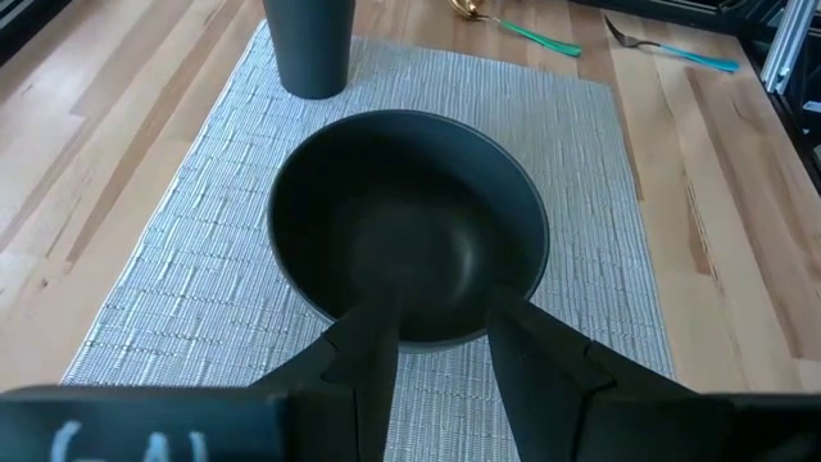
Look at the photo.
In the approach direction, what's the distance between the fingertips and the black cup seen at (309,23), in centimetres? No need to be exact. Answer in JSON. -> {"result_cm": 24}
Would a 30 cm advance of the TCP along its approach vector fall short of the black bowl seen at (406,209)? Answer in JSON. -> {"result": false}
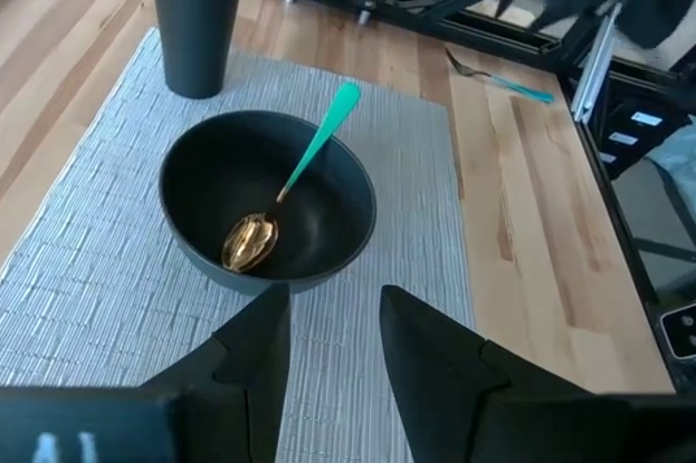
In the approach direction, what's the distance between the fingertips and the black bowl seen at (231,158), in centimetres? No need to be exact. Answer in JSON. -> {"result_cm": 25}
Would a 30 cm advance of the TCP along its approach vector fall short of the spoon? Answer in JSON. -> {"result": false}
